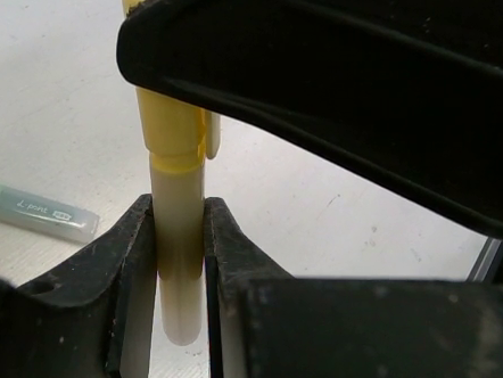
Robot, how far are your fingertips from the yellow highlighter @ (174,164), in centimetres? Digits only.
4.5
